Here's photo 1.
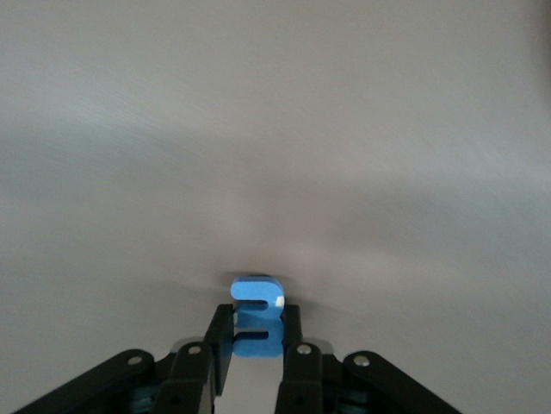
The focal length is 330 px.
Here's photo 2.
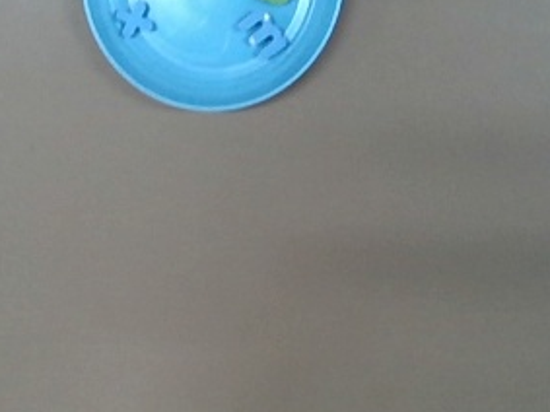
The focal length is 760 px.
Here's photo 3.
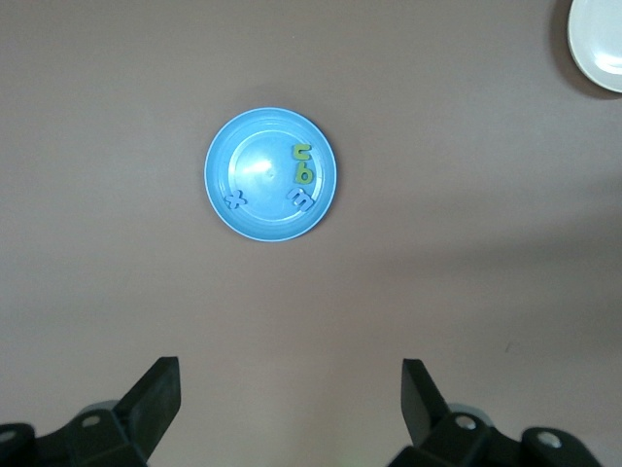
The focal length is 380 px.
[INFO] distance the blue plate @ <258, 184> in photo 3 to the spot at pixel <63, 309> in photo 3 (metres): 0.398
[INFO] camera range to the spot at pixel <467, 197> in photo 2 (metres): 0.635
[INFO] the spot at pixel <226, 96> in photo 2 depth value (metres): 0.592
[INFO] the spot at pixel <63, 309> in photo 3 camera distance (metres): 0.634
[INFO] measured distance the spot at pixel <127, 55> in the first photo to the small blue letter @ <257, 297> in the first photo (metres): 0.123
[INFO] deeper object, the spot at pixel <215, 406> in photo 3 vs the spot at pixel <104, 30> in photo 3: spot at pixel <215, 406> in photo 3
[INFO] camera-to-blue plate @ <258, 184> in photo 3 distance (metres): 0.586
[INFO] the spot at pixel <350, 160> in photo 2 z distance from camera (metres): 0.624
